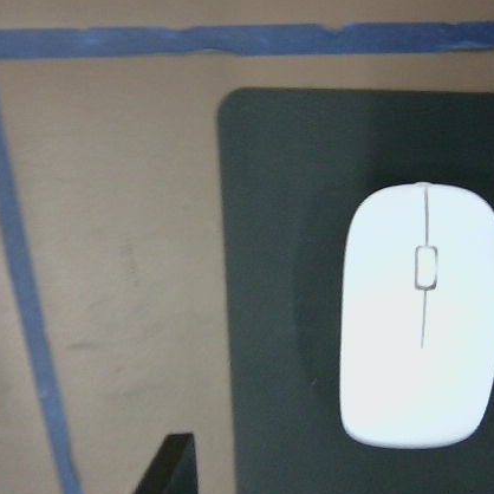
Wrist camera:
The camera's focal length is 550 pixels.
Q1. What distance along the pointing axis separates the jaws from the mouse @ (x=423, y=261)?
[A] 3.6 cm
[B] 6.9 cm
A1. A

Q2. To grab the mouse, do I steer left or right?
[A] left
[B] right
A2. B

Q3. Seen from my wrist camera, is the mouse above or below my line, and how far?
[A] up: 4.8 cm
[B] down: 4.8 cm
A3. A

